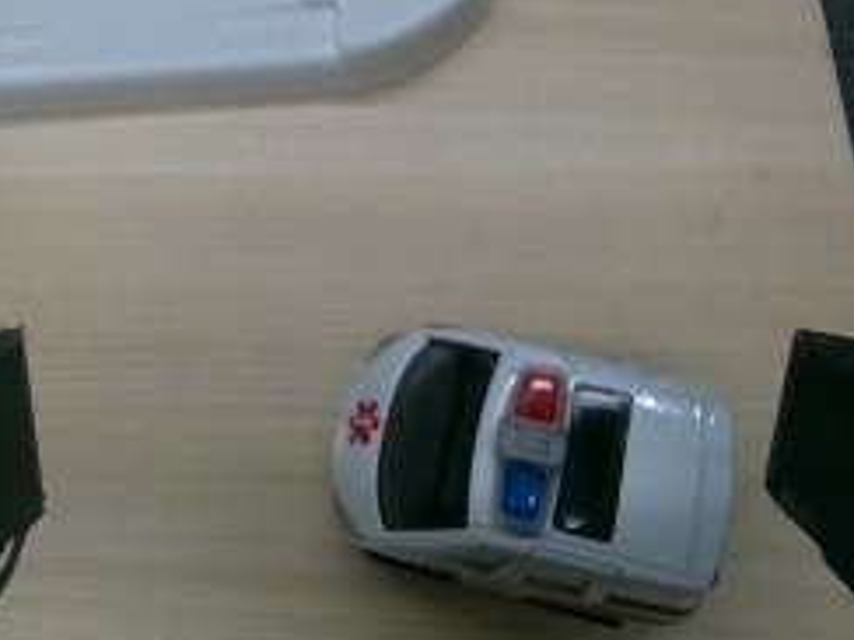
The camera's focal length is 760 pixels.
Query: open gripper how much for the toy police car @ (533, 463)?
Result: 39 millimeters
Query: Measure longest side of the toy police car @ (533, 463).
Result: 57 millimeters
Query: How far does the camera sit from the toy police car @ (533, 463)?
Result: 109 millimeters
